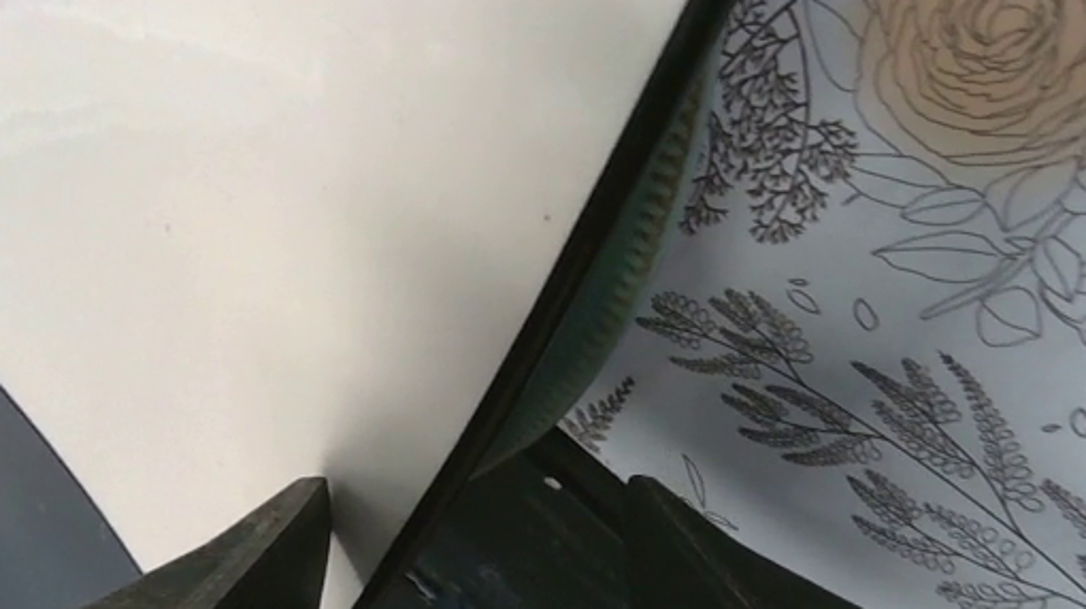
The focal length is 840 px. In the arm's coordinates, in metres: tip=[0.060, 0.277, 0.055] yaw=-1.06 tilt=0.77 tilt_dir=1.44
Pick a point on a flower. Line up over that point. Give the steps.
Flower: pixel (1016, 30)
Where the gripper would land: (476, 498)
Error right in the picture ≈ 0.061 m
Error up in the picture ≈ 0.077 m
Picture right, in the arm's axes = (cos(yaw), sin(yaw)) = (cos(-1.06), sin(-1.06)) = (0.489, -0.872)
Picture up, in the arm's axes = (-sin(yaw), cos(yaw)) = (0.872, 0.489)
Move = error right * picture right + error up * picture up = 0.061 * (0.489, -0.872) + 0.077 * (0.872, 0.489) = (0.097, -0.016) m
New position = tip + move = (0.060, 0.277) + (0.097, -0.016) = (0.157, 0.261) m
Distance to move = sqrt(0.097^2 + (-0.016)^2) = 0.098 m
Lined up before moving (within 0.02 m)? 0.098 >= 0.02, so no
